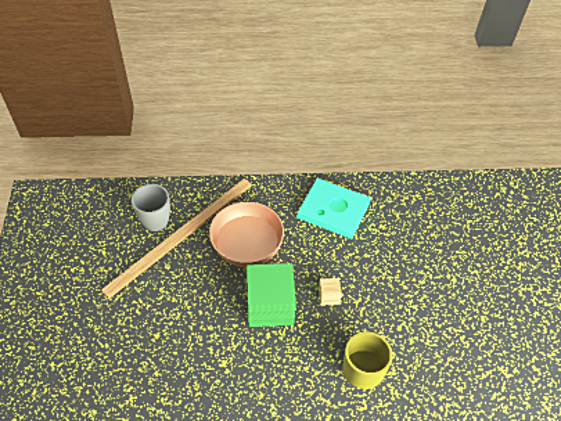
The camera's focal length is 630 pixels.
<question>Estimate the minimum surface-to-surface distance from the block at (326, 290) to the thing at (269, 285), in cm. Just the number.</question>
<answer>3.5</answer>
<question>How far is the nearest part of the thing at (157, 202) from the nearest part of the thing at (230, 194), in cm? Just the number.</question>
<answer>1.7</answer>
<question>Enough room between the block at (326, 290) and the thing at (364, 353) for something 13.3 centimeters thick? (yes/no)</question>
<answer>No.</answer>
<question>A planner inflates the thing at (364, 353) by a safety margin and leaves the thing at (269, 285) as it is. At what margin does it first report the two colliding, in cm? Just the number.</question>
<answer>7.3</answer>
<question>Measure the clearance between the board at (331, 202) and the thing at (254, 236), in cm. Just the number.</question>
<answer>3.5</answer>
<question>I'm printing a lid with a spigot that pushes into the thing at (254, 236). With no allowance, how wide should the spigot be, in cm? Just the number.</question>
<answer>9.4</answer>
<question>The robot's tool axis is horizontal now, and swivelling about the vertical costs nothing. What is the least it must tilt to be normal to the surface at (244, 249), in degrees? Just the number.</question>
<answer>90</answer>
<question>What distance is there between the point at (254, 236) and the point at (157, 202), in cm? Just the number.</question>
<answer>14.1</answer>
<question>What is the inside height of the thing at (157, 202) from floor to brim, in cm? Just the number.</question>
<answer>4.4</answer>
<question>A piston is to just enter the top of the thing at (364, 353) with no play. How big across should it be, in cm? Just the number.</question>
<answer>4.7</answer>
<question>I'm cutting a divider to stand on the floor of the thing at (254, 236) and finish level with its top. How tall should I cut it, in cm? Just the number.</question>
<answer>2.1</answer>
